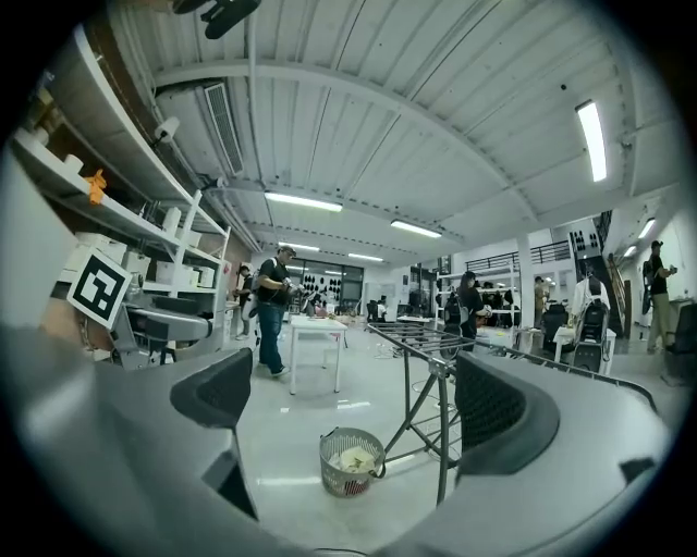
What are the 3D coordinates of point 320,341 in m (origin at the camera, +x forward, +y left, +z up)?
(1.823, 0.323, -0.783)

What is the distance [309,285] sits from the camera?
4939 millimetres

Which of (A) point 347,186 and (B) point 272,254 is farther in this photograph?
(B) point 272,254

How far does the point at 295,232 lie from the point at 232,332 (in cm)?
295.9

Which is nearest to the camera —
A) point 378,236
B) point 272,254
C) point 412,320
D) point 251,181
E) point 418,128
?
point 418,128

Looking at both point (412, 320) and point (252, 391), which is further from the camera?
point (412, 320)

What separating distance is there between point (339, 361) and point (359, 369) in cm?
86.4

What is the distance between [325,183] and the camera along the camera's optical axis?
241.3cm

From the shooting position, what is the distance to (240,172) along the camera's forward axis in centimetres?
176.8

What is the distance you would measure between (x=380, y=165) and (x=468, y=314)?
2.290 metres

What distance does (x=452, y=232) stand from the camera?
355.9 cm

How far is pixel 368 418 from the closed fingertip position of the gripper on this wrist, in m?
1.671

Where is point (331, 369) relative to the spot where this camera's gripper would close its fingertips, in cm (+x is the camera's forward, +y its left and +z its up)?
(214.1, 24.4, -137.5)

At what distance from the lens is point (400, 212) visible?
307.1 centimetres

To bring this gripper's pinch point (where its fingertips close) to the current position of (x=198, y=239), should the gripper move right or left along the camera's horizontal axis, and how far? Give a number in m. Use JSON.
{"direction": "left", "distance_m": 1.561}

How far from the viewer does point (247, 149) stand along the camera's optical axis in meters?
1.661

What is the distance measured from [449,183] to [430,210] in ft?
2.698

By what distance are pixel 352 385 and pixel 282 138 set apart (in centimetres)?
313.0

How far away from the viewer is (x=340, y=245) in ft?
15.750

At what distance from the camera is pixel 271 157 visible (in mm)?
1840

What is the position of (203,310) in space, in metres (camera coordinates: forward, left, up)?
(1.867, 2.076, -0.524)

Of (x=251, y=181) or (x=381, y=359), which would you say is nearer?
(x=251, y=181)

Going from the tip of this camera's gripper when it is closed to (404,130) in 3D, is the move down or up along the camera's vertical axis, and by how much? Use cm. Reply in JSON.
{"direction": "up", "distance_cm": 159.6}

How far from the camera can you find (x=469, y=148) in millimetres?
1216

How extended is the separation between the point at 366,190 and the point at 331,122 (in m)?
1.286

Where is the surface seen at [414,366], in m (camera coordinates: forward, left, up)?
(2.499, -1.135, -1.587)

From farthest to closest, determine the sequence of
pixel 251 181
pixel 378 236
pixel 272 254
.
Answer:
pixel 272 254, pixel 378 236, pixel 251 181
